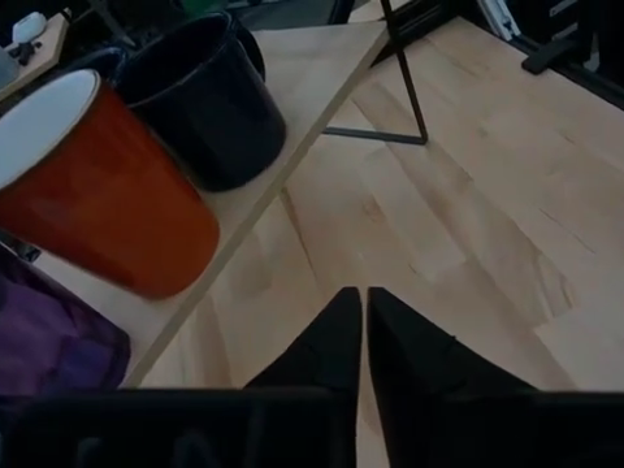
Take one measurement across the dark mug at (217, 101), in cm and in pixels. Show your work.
Physical size ≈ 12.2 cm
Opposite edges: (161, 38), (270, 162)
Size in pixels = √((270 − 161)² + (162 − 38)²) = 165 px
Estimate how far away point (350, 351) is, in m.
0.071
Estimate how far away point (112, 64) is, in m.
0.305
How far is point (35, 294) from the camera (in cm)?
21.8
